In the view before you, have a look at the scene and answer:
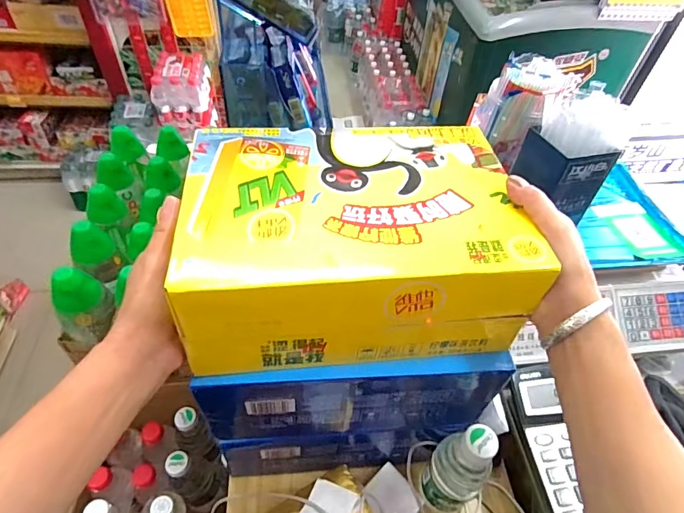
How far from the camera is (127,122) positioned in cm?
161.0

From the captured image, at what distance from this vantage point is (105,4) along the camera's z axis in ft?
4.754

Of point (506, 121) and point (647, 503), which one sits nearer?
point (647, 503)

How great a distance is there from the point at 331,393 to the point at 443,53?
190.6 cm

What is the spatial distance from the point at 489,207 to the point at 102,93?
188.1 centimetres

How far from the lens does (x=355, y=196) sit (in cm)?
33.8

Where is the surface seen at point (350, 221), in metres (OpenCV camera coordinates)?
(0.007, -0.026, 0.319)

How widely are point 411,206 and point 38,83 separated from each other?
6.418 feet

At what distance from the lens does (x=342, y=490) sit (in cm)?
45.3

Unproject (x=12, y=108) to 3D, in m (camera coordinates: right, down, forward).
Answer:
(-1.320, -0.598, 1.781)

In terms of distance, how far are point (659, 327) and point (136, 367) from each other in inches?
24.72

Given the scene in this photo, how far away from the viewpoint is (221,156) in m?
0.361

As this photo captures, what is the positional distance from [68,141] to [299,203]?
1.880 meters

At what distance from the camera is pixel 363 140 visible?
38.9 cm

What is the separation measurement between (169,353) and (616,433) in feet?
1.027

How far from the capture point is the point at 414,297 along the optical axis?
0.302 m

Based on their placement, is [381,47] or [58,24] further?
[381,47]

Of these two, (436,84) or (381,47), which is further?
(381,47)

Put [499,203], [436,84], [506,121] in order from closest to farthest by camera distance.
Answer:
[499,203], [506,121], [436,84]

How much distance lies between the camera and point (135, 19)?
4.946ft

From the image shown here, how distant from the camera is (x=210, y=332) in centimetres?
30.8

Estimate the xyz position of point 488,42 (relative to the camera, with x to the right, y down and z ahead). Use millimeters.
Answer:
(521, -759, 1506)

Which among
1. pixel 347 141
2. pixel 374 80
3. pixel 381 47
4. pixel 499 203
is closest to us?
pixel 499 203
